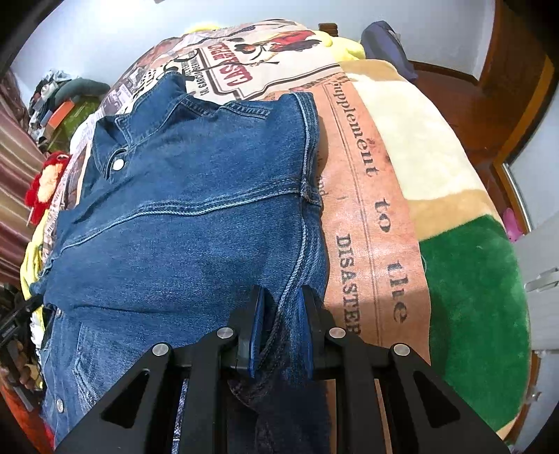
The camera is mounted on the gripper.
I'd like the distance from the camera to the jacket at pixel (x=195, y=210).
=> 13.9 cm
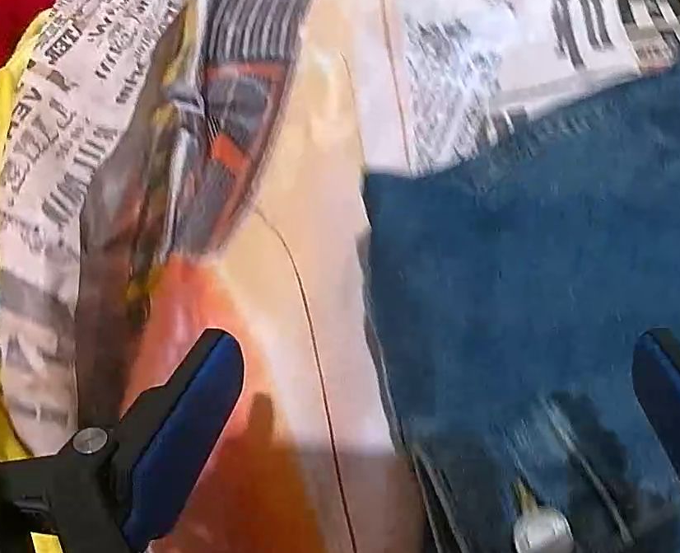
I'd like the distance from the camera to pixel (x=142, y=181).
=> 22.0 cm
